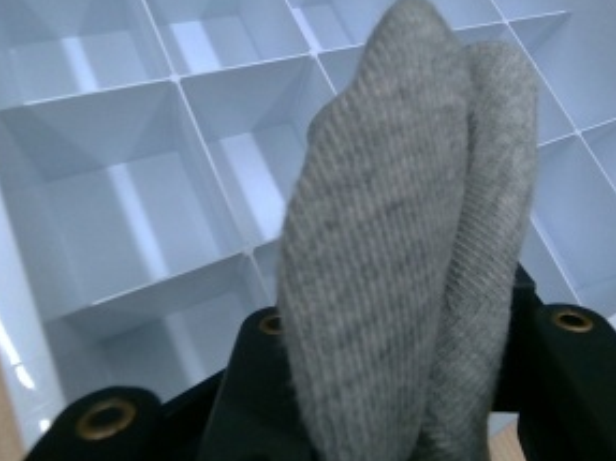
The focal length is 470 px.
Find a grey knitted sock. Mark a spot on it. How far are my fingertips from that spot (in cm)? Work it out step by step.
Where the fingertips would meet: at (394, 241), depth ~ 11.2 cm
Grey knitted sock: at (372, 219), depth ~ 5.6 cm
Forward = object depth - fingertip depth = 5.6 - 11.2 = -5.6 cm
Right of the fingertips ~ -0.7 cm
Down from the fingertips ~ -0.6 cm
Distance = sqrt(forward**2 + right**2 + down**2) = sqrt((-5.6)**2 + (-0.7)**2 + (-0.6)**2) = 5.7 cm
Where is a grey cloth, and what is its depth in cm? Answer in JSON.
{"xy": [393, 284], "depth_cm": 5.6}
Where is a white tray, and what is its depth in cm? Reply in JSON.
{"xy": [46, 35], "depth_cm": 21.8}
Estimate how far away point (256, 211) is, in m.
0.221
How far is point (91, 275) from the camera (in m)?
0.189
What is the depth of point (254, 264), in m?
0.159
